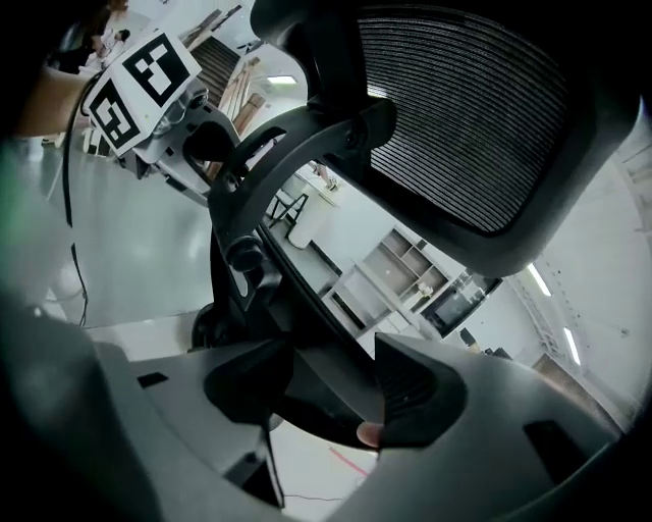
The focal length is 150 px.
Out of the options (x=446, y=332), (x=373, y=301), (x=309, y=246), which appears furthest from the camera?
(x=446, y=332)

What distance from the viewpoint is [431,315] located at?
12.941ft

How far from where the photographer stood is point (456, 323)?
353.8cm

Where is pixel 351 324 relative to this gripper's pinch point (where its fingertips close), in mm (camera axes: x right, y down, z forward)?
(322, 828, 1877)

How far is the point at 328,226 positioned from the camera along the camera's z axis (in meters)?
2.208

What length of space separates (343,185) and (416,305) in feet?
5.530

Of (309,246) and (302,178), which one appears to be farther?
(309,246)

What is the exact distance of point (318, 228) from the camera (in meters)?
2.014

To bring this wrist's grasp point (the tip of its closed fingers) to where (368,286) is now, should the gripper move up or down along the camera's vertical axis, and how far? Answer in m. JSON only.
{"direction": "down", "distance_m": 0.291}

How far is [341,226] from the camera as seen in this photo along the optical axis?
2.112 m

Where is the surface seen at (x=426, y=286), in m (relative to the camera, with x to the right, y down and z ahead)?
(1.024, 0.286, 1.449)

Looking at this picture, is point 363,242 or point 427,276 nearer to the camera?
point 427,276

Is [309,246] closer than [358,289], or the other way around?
[358,289]

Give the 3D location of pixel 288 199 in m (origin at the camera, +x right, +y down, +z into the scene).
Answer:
(-0.463, -0.702, 1.689)

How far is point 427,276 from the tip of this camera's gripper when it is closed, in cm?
189.1

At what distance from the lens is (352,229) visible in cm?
204.1

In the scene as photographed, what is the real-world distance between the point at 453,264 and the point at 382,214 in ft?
3.447

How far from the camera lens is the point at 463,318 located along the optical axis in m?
3.461

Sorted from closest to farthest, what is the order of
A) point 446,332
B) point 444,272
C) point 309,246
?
point 444,272 → point 309,246 → point 446,332

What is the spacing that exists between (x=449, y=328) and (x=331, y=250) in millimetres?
4435

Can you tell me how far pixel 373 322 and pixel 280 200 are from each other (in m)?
1.820

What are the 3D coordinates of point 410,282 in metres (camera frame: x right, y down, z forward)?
(0.964, 0.275, 1.693)

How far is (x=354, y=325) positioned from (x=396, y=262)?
1013 mm

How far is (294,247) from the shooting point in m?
2.021

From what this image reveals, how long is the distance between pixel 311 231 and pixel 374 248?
82.2cm

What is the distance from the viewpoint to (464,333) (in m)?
3.044

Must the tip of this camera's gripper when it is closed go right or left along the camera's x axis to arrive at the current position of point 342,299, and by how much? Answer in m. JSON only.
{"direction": "right", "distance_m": 0.189}
